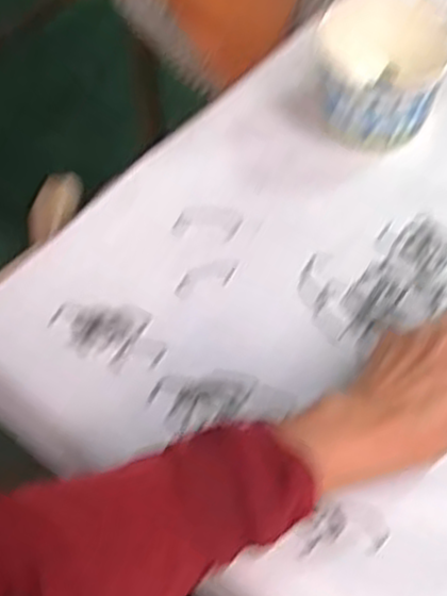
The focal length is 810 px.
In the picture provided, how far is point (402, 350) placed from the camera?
437 mm

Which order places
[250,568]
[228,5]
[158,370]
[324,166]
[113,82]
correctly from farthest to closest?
[113,82] > [228,5] > [324,166] > [158,370] > [250,568]

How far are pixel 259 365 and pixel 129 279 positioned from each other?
10.7 centimetres

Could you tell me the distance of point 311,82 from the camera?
610 millimetres

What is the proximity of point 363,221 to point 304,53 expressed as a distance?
0.145 m

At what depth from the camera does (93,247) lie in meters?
0.562

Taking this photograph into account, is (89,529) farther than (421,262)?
No

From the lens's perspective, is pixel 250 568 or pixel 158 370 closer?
pixel 250 568

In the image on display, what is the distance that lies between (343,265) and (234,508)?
222 mm

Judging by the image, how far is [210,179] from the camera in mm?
590

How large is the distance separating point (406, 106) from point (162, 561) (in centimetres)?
34.7

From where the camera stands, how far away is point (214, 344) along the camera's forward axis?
52.4 centimetres

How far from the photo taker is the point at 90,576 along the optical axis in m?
0.359

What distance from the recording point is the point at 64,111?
71.90 inches

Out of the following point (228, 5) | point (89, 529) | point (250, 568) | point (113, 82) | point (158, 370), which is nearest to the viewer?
point (89, 529)

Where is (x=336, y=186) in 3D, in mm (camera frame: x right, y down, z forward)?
(82, -80, 583)

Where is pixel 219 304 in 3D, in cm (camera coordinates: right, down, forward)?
(-0.2, 0.5, 54.2)

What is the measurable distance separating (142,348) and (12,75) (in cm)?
135.2

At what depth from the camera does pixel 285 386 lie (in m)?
0.504

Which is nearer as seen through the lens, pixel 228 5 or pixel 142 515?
pixel 142 515

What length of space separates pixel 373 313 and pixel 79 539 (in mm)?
259

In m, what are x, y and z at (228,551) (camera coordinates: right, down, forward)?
(0.003, 0.123, 0.392)

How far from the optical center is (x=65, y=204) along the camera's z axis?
0.595 metres
